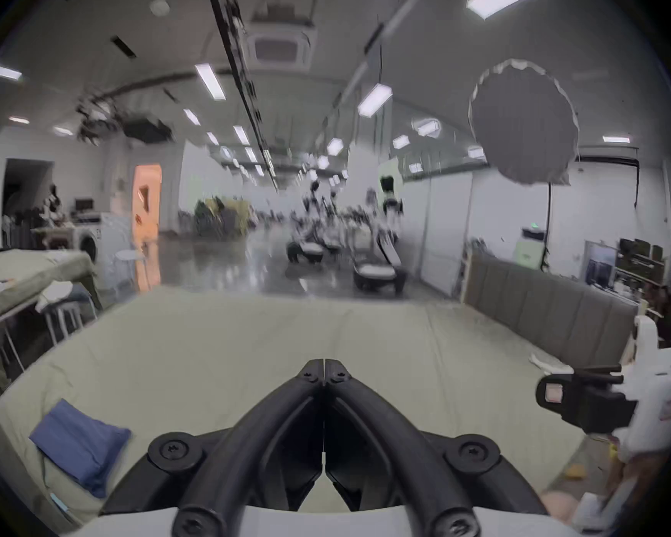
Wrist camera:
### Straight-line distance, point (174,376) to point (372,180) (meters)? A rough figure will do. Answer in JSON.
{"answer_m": 6.65}

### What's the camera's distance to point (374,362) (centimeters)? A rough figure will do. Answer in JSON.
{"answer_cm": 66}

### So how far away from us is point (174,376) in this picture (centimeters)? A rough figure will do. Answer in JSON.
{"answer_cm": 43}

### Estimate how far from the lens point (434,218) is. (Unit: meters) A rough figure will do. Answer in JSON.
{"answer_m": 3.39}

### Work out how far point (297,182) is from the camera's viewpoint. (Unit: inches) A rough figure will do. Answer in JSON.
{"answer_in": 311}

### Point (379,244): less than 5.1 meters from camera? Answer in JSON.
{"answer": true}

